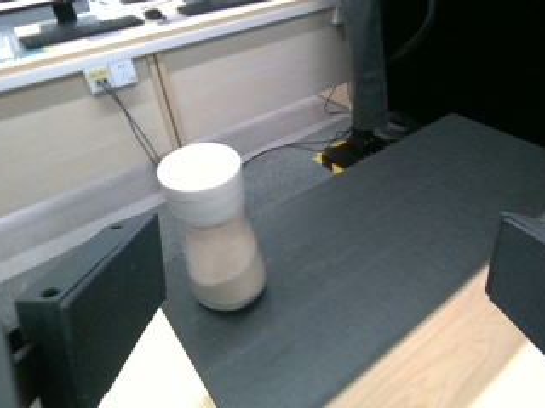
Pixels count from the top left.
i need the depth for the point at (419, 43)
Round it.
1.7 metres.
Do you think the point at (237, 34) or the point at (522, 87) is closer to the camera?
The point at (522, 87).
Which is farther away in this picture, the point at (506, 179) or the point at (189, 77)?
The point at (189, 77).
